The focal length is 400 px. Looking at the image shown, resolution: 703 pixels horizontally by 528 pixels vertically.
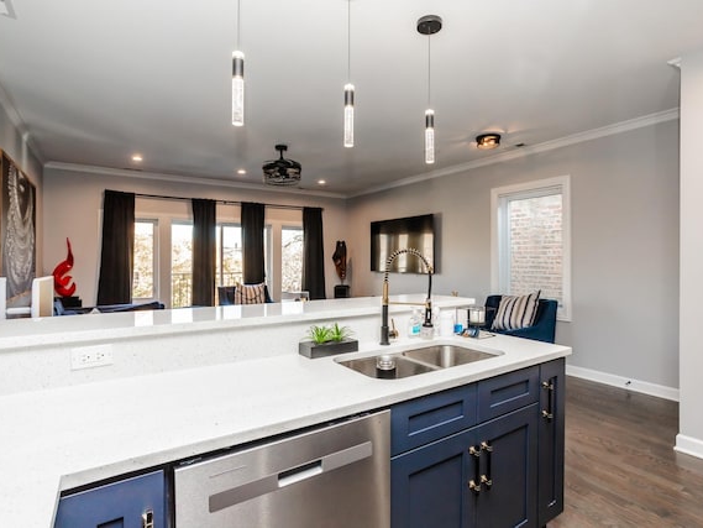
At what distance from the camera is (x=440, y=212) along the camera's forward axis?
5811 millimetres

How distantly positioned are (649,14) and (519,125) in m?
1.72

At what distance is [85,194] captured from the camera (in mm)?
5676

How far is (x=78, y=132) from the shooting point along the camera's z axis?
13.9ft

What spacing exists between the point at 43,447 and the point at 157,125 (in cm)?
370

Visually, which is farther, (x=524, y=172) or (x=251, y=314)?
(x=524, y=172)

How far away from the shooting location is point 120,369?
1.47 m

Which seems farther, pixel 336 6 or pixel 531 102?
pixel 531 102

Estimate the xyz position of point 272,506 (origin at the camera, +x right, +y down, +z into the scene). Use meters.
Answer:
(-0.21, 0.66, 1.09)

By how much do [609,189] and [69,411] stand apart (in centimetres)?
452

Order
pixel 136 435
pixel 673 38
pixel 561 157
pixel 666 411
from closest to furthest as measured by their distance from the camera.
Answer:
pixel 136 435
pixel 673 38
pixel 666 411
pixel 561 157

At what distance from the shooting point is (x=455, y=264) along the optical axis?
5.58 meters

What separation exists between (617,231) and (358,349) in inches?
131

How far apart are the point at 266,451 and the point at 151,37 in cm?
250

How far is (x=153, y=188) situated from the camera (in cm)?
615

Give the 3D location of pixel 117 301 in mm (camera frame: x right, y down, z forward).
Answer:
(-3284, 522, 5732)

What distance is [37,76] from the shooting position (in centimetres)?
296

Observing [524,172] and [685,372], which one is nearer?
[685,372]

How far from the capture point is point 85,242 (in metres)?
5.68

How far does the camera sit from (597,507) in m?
2.08

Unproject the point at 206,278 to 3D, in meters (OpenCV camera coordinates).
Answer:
(-2.25, 0.23, 6.30)

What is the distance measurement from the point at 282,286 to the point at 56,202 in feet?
11.4

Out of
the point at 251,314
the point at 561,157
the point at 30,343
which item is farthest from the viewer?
the point at 561,157
